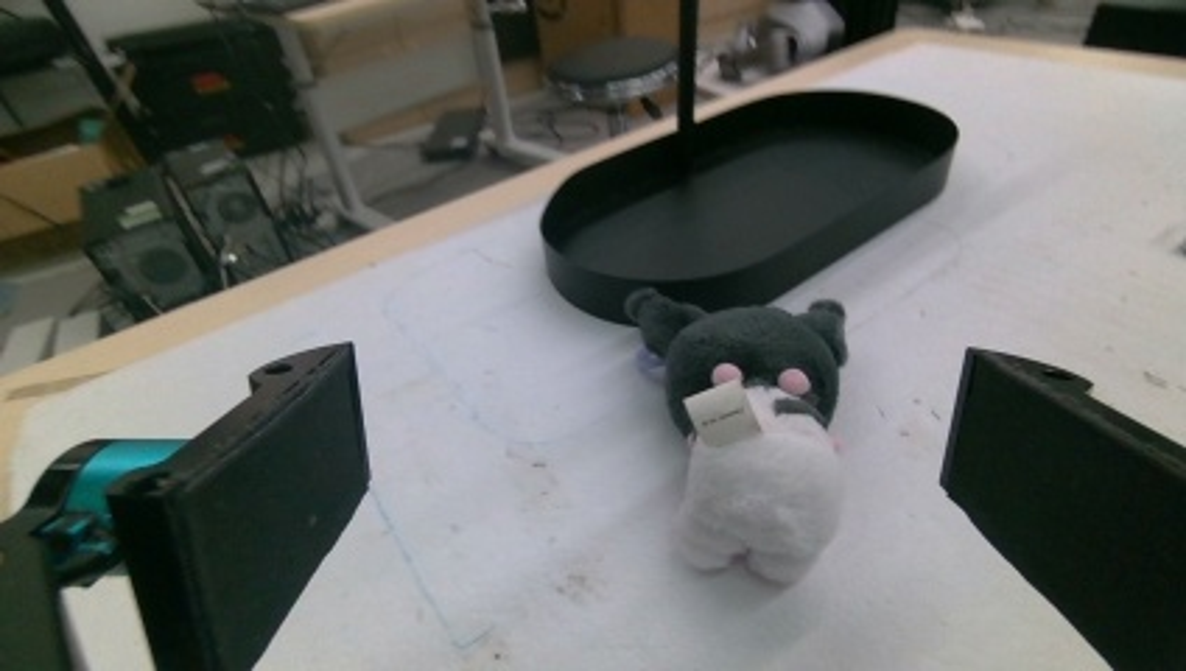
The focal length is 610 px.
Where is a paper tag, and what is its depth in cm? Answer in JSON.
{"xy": [723, 415], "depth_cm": 17.8}
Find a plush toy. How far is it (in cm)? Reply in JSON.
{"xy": [759, 510], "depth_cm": 17.1}
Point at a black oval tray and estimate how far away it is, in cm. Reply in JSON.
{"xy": [706, 216], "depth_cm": 39.1}
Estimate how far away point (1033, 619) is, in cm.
18.3
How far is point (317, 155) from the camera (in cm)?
238.9
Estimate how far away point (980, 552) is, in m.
0.200
